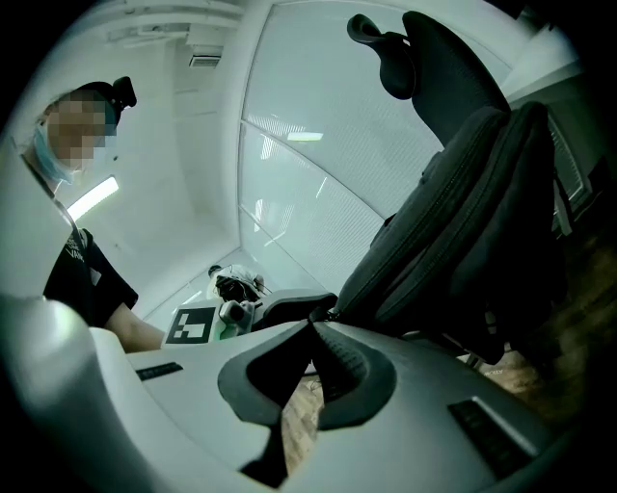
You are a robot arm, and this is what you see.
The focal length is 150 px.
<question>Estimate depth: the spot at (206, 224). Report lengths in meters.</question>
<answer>about 2.894 m</answer>
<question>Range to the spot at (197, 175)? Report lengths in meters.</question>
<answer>about 2.260 m</answer>
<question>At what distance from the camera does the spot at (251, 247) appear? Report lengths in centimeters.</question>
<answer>about 264.4 cm</answer>
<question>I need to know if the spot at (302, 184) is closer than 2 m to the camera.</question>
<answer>yep</answer>
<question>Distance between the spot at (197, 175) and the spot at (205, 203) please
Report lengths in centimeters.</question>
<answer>about 75.0 cm</answer>
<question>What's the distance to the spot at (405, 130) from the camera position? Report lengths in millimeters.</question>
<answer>about 566 mm</answer>
